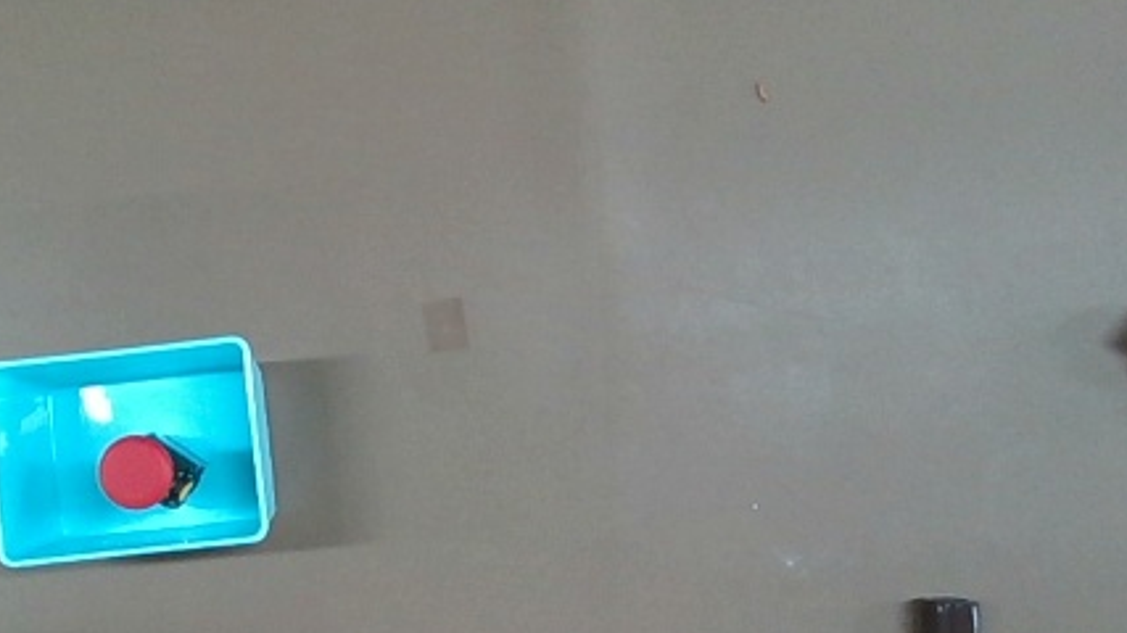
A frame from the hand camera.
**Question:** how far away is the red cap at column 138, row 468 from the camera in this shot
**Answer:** ~53 centimeters

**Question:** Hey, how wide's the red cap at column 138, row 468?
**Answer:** ~4 centimeters

